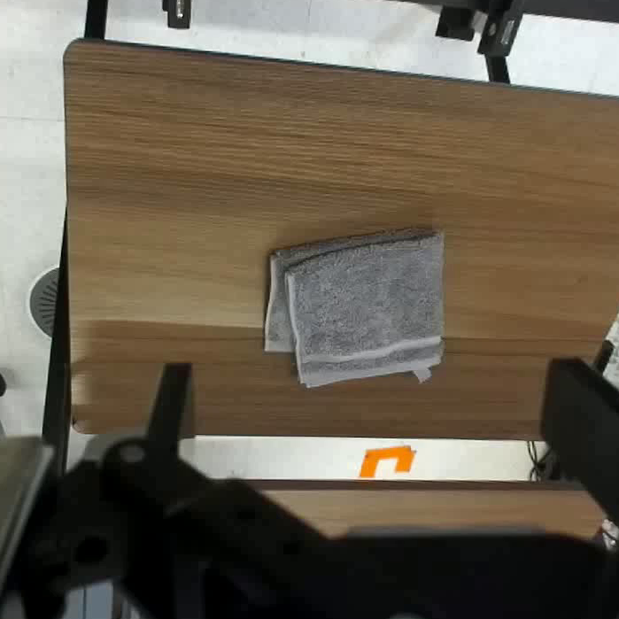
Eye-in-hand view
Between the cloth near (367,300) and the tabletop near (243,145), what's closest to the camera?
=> The tabletop
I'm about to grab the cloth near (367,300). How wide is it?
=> 19.8 cm
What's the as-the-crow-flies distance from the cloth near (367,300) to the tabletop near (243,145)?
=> 22.1 cm
